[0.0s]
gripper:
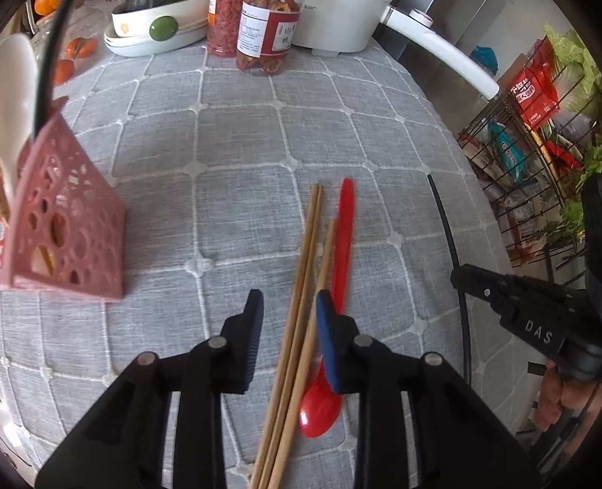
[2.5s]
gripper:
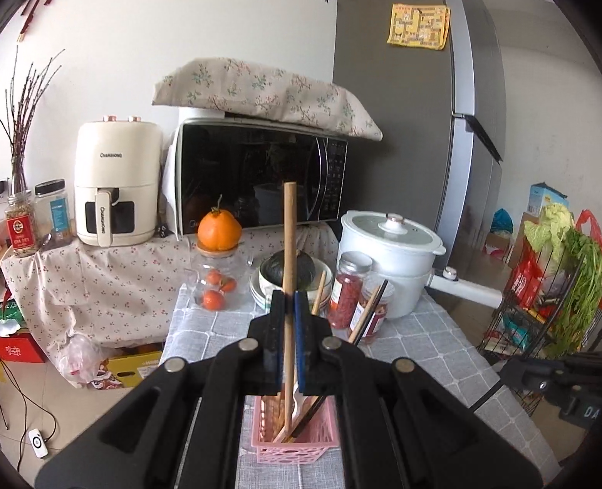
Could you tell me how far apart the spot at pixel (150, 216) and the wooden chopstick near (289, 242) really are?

Around 494 mm.

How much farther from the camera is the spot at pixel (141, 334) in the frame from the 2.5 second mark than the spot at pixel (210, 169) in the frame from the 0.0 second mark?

298 mm.

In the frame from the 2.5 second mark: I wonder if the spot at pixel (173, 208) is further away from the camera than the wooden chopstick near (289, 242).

Yep.

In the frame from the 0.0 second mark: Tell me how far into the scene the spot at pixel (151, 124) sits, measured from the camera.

Around 152 mm.

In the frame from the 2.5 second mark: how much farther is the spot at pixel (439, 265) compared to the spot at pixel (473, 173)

Around 102 mm.

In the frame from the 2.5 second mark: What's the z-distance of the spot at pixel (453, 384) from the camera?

Around 297 mm.

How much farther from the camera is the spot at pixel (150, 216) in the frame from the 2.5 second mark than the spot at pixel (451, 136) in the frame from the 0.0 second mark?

225 mm.

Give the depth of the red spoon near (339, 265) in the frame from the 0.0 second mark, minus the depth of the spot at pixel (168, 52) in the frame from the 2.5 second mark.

-327 mm.

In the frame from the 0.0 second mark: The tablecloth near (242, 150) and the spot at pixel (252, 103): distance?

Around 58 mm.

